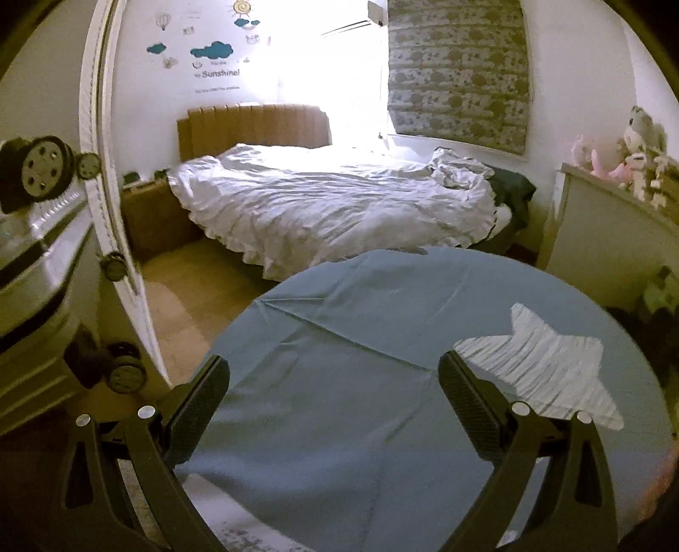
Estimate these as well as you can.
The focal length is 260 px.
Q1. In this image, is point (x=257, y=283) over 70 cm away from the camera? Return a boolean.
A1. true

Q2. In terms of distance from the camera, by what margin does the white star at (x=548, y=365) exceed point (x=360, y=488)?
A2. ~6.6 cm

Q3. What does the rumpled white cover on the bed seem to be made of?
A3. It seems to be made of soft fabric.

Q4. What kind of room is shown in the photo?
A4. A bedroom

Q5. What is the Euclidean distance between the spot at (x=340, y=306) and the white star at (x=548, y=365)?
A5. ~23.2 cm

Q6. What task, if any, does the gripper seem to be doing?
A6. None clear; its jaws are open and empty

